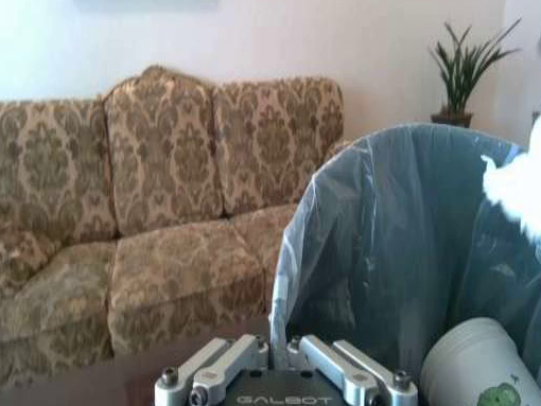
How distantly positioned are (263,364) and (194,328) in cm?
110.5

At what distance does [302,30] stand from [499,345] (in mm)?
2148

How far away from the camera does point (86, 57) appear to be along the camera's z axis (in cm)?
180.7

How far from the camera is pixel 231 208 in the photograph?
181.8 centimetres

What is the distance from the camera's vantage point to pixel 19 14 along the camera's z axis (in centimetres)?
167.7

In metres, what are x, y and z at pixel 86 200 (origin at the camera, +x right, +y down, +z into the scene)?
(-0.874, -0.008, 1.590)

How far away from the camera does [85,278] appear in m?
1.245

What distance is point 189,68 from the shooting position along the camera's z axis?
199.8 centimetres

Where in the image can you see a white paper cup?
[489,393]

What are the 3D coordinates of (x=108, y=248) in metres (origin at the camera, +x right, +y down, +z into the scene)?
(-0.742, 0.156, 1.537)

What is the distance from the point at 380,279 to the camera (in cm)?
23.0

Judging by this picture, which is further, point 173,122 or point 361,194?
point 173,122

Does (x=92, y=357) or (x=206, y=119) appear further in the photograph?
(x=206, y=119)

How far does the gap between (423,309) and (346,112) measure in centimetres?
223.7

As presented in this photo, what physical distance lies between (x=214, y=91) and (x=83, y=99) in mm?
647

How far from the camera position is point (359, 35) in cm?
233.5

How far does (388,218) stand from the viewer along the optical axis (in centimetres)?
22.6

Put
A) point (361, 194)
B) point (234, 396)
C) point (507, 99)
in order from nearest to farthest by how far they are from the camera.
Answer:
point (234, 396), point (361, 194), point (507, 99)
